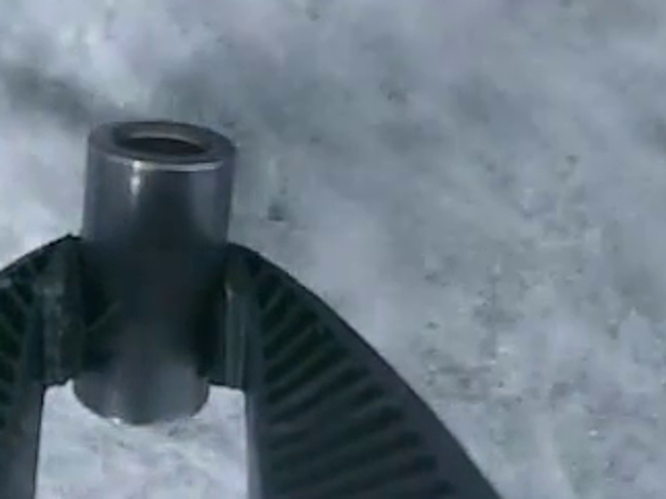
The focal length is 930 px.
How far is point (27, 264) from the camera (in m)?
0.114
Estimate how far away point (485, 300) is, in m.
0.138
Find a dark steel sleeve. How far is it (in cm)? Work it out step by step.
Position in the image: (159, 178)
Opposite edges: (141, 424), (163, 122)
Size in the image = √((163 − 141)² + (424 − 122)²) = 303 px
Physical size ≈ 3.8 cm
Distance from the camera = focal length × physical size / size in the image = 930 × 3.8 / 303 = 11.7 cm
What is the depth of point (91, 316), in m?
0.117
